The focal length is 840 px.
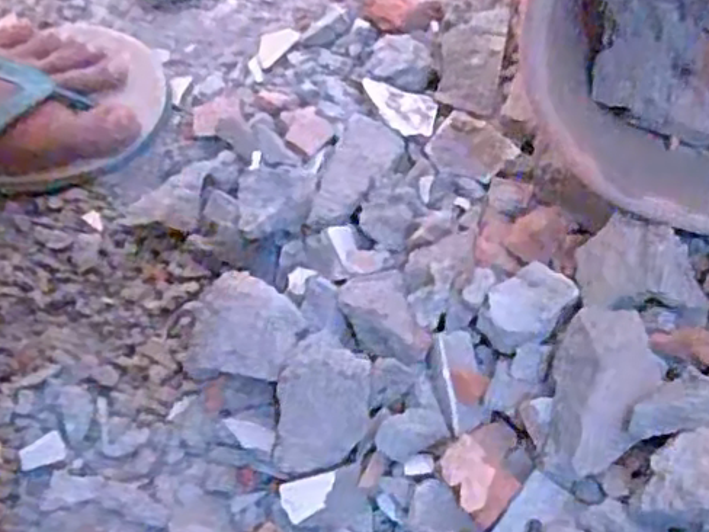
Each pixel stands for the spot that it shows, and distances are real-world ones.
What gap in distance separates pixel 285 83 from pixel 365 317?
0.20 m

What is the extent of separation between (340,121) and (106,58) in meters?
0.16

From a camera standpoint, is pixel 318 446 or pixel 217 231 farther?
pixel 217 231

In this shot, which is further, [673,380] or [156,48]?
[156,48]

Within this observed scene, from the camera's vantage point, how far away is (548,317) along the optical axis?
445 mm

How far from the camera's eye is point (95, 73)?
22.56 inches

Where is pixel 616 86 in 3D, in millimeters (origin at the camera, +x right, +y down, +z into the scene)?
(136, -93, 427)

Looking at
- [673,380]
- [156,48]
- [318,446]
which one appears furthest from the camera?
[156,48]

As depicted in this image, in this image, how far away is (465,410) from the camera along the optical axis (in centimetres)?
46.5

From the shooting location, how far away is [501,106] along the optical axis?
545 mm

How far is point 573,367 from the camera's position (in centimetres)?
41.3

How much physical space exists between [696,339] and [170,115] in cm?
36.7

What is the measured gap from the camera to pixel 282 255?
0.53 meters

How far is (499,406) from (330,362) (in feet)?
0.32

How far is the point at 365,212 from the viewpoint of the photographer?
20.14 inches

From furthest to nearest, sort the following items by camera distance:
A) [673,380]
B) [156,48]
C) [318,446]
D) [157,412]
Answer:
[156,48], [157,412], [318,446], [673,380]

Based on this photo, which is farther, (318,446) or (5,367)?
(5,367)

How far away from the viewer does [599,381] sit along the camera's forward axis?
0.41 meters

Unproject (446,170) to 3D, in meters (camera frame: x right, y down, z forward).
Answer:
(0.059, -0.061, 0.535)

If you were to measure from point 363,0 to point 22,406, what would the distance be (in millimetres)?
342

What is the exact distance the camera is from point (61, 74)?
0.57 metres

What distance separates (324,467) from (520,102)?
0.857 feet

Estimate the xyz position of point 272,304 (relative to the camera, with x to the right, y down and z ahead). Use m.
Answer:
(-0.047, 0.023, 0.503)
